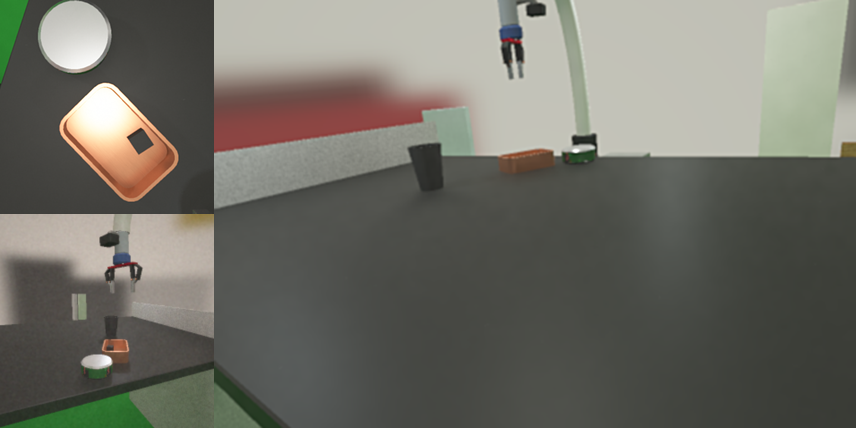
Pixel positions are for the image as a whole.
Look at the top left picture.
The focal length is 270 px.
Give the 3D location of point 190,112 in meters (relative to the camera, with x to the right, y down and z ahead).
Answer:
(0.104, 0.006, 0.344)

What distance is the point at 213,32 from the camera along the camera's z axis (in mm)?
341

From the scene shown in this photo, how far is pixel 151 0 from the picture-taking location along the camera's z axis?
33.6 centimetres

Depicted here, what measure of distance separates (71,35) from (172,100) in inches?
5.85

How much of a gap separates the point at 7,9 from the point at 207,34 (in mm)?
1008

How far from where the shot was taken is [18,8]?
3.661ft

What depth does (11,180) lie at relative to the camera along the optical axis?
13.34 inches

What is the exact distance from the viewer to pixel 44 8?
1.087 ft

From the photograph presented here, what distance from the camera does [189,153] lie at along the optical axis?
13.63 inches

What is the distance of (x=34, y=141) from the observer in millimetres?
338

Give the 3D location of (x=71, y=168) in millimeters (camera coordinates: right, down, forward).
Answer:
(-46, 80, 341)

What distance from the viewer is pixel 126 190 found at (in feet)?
1.092

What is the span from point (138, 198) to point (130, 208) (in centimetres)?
4.7

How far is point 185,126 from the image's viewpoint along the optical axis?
1.130ft

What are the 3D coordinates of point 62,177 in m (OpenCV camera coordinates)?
(-0.058, 0.092, 0.341)
